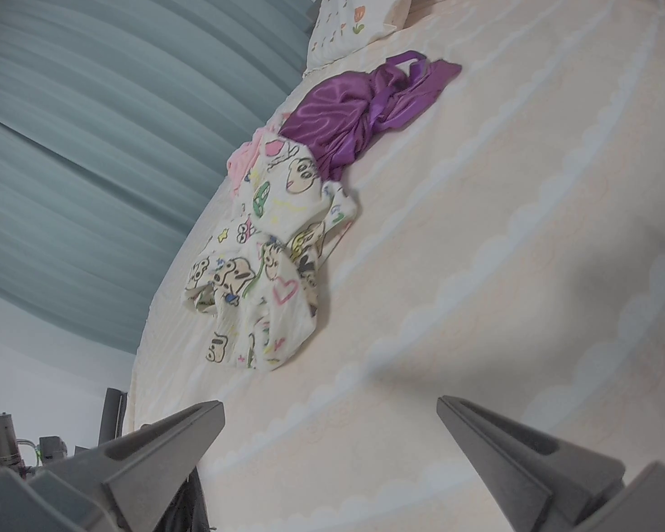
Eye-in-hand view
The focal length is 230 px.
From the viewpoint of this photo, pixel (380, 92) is 0.229 meters away.
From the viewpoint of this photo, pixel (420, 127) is 0.211 meters away.
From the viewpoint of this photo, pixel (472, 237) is 0.131 meters away.
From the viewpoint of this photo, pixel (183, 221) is 1.432 meters away.
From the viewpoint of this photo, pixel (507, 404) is 0.081 meters away.
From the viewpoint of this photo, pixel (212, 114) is 1.125 meters away.
